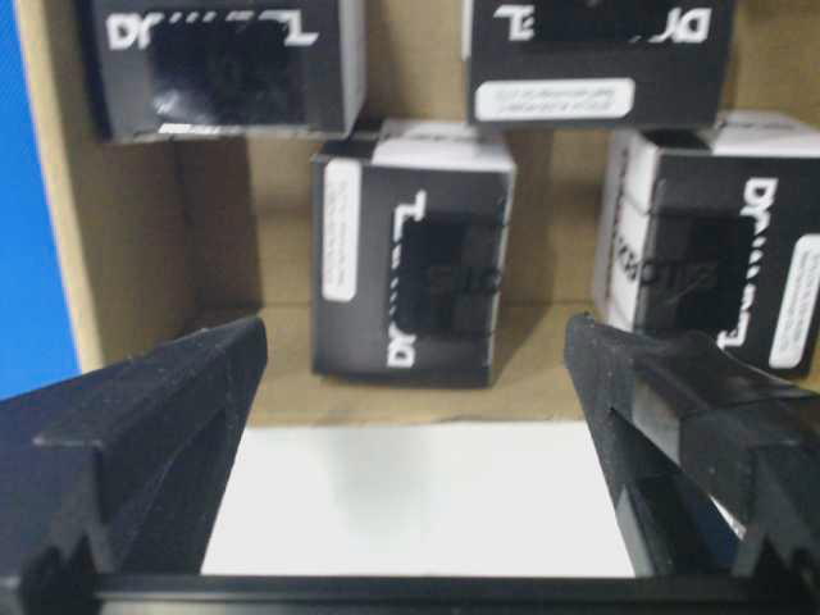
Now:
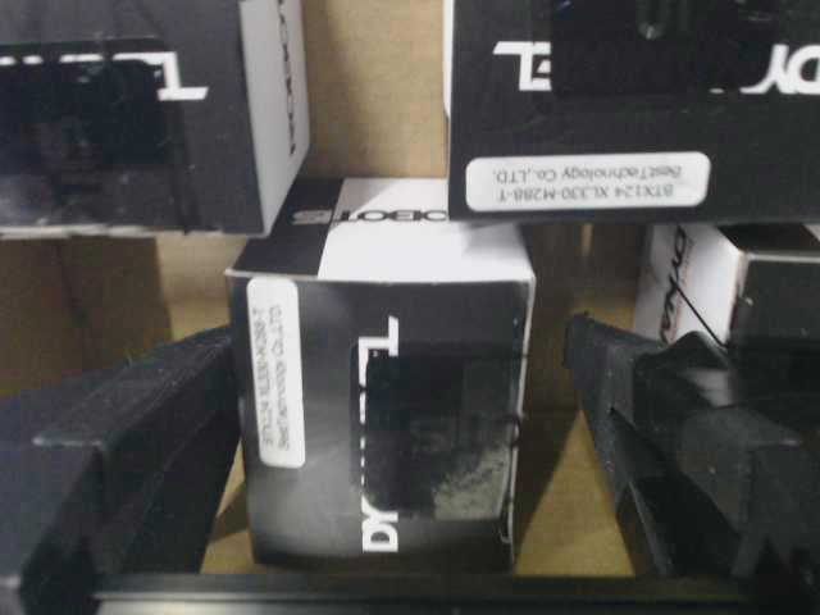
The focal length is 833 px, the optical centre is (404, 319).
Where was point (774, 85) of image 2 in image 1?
[671, 35]
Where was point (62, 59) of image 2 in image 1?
[228, 16]
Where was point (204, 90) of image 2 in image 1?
[315, 34]
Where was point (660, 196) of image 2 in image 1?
[601, 110]
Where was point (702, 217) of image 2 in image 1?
[628, 124]
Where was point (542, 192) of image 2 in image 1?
[525, 107]
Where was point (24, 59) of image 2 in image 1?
[205, 14]
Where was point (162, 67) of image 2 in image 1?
[287, 22]
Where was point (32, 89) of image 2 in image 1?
[207, 35]
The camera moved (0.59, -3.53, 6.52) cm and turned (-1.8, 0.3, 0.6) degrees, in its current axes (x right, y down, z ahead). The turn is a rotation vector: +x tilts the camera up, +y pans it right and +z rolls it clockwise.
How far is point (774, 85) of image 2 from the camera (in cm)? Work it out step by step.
Match in image 1: (671, 35)
Lens distortion: small
Without the rotation = (671, 35) rotated by (1.8, -0.3, -0.6) degrees = (666, 3)
Shift in x = 666 − 774 = -108 px
Pixels from centre = 666 − 404 = 262 px
Depth = (focal length × move right − pixels from centre × move ahead) / shift = (833 × 0.59 − 262 × 6.52) / (-108) = (491.47 − 1708.24) / (-108) = -1216.77 / (-108) = 11.3 cm
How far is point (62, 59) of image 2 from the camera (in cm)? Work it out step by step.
Match in image 1: (228, 16)
Lens distortion: small
Without the rotation = (228, 16) rotated by (1.8, -0.3, -0.6) degrees = (218, -12)
Shift in x = 218 − 62 = 156 px
Pixels from centre = 218 − 404 = -186 px
Depth = (focal length × move right − pixels from centre × move ahead) / shift = (833 × 0.59 − (-186) × 6.52) / 156 = (491.47 − (-1212.72)) / 156 = 1704.19 / 156 = 10.9 cm
